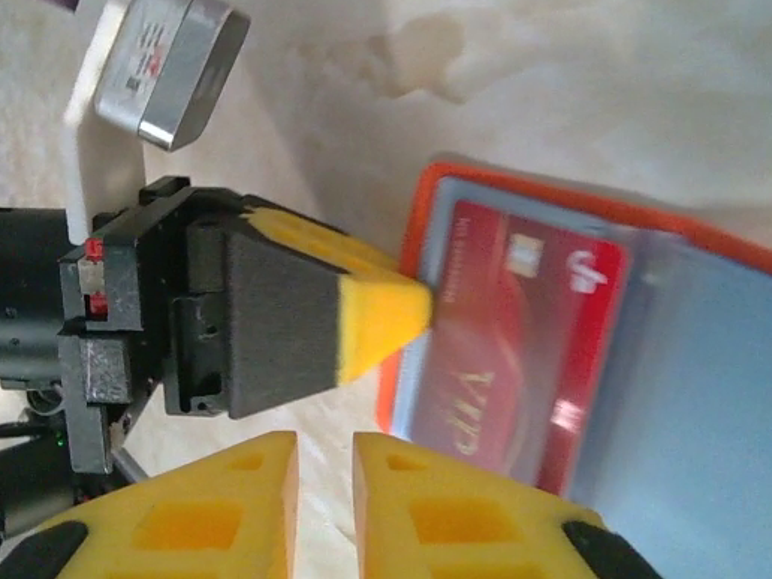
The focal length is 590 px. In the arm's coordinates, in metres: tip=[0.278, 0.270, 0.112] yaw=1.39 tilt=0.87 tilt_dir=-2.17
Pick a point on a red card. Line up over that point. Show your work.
Red card: at (518, 337)
Spot straight below the gripper: (572, 344)
Error right in the image ~ -0.016 m
Error up in the image ~ -0.002 m
Image right, in the arm's axes = (cos(yaw), sin(yaw)) = (cos(1.39), sin(1.39)) = (0.180, 0.984)
Image up, in the arm's axes = (-sin(yaw), cos(yaw)) = (-0.984, 0.180)
Move = error right * image right + error up * image up = -0.016 * (0.180, 0.984) + (-0.002) * (-0.984, 0.180) = (-0.001, -0.016) m
New position = tip + move = (0.278, 0.270) + (-0.001, -0.016) = (0.277, 0.254) m
Length of the move = sqrt((-0.001)**2 + (-0.016)**2) = 0.016 m
Already lined up (within 0.02 m)? 0.016 < 0.02, so yes
